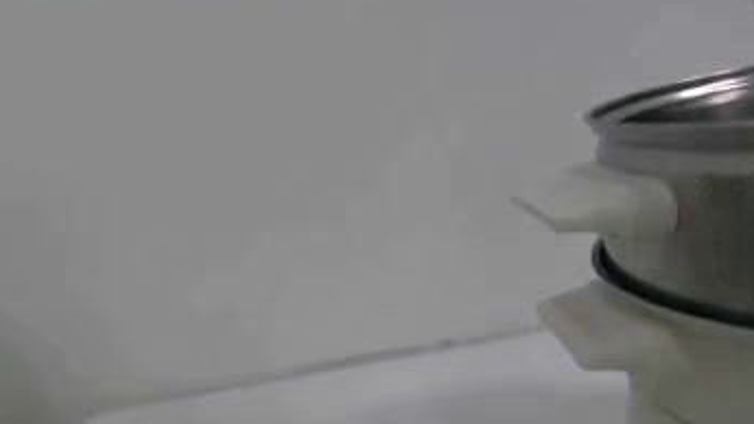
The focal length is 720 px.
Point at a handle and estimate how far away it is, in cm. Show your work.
Position in the image: (597, 199)
Edges: (527, 196), (676, 203)
Size in pixels = sqrt((676 - 527)**2 + (203 - 196)**2) = 149 px
Physical size ~ 6.3 cm
Depth = focal length * physical size / size in pixels = 720 * 6.3 / 149 = 30.4 cm
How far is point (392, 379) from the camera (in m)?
0.643
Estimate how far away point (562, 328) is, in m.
0.338
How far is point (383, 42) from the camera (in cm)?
61.7
